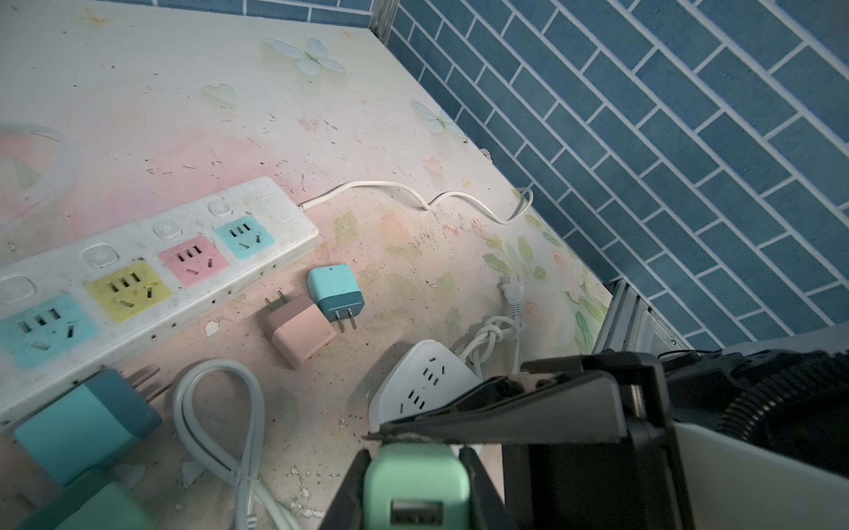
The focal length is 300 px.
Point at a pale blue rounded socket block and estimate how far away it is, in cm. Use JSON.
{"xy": [243, 234], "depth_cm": 25.8}
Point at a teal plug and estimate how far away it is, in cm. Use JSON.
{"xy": [331, 282], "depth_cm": 27.8}
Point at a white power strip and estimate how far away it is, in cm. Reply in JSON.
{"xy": [75, 323], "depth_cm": 18.3}
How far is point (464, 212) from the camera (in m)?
0.47
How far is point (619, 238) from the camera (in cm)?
57.6
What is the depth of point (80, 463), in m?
0.16
